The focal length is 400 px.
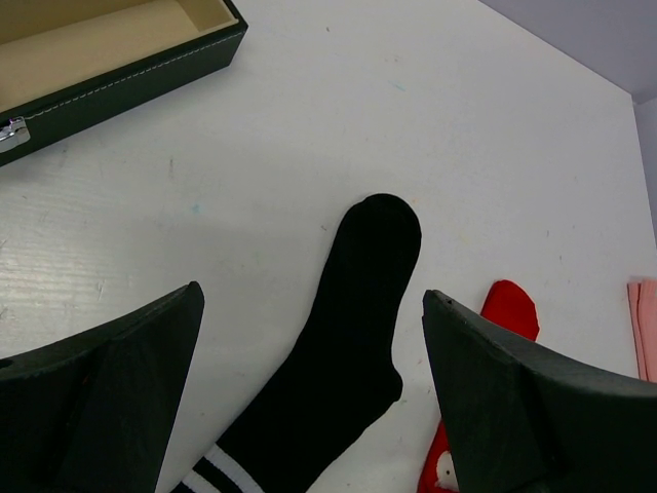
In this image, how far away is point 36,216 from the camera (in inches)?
9.37

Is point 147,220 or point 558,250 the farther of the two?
point 558,250

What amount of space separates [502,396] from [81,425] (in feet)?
0.276

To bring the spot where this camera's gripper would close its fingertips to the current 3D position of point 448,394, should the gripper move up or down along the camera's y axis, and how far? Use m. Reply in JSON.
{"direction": "down", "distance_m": 0.025}

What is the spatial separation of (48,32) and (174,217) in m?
0.139

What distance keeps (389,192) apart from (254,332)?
0.181 metres

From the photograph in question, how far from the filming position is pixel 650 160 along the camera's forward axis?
0.686 meters

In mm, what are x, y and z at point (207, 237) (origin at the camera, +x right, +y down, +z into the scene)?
(-85, -8, 286)

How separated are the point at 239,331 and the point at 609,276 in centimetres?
52.1

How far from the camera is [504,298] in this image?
16.56 inches

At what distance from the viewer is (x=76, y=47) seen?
0.261 meters

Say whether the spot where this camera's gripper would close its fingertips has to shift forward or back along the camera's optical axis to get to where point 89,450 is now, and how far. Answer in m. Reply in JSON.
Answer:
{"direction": "back", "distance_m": 0.068}

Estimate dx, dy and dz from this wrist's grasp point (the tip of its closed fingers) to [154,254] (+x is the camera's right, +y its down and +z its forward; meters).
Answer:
(-0.109, -0.014, 0.117)

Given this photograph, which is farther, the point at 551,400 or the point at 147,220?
the point at 147,220

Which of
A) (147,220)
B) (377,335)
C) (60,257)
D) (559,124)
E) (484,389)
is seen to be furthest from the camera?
(559,124)

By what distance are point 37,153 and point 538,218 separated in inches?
19.72

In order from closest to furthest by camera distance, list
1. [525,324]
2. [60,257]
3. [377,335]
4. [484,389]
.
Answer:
1. [484,389]
2. [60,257]
3. [377,335]
4. [525,324]

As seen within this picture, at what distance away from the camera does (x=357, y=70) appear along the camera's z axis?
0.386 meters

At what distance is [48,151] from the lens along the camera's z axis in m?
0.247

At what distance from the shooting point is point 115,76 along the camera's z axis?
0.230 m

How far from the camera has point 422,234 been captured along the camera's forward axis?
1.278 feet

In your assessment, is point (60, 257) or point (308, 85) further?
point (308, 85)

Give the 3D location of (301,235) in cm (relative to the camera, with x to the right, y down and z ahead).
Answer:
(-2.1, -1.1, 32.3)

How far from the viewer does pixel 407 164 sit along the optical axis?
1.298 feet

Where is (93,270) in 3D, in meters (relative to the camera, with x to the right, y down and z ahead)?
(-0.145, 0.013, 0.248)

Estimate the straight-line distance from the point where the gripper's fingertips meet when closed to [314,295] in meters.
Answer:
0.171

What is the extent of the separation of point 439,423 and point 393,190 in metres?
0.216
